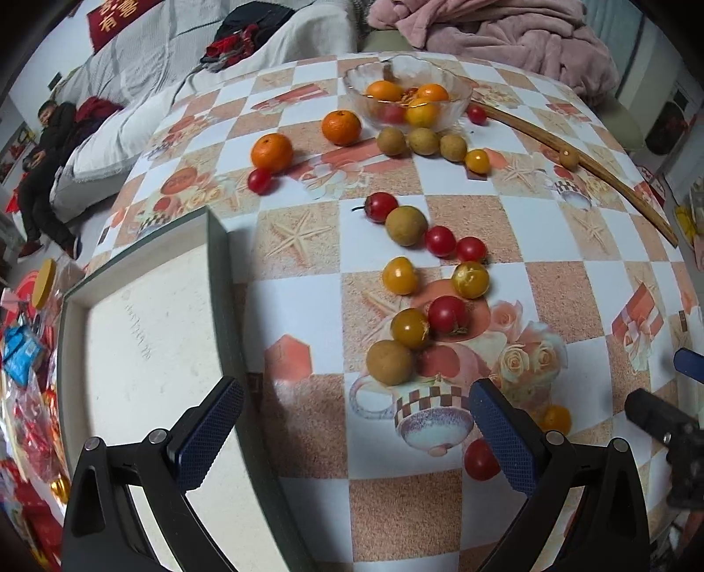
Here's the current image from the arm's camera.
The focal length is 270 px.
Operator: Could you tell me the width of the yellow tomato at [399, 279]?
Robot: about 0.8 inches
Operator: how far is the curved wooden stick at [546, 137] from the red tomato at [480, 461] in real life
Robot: about 12.7 inches
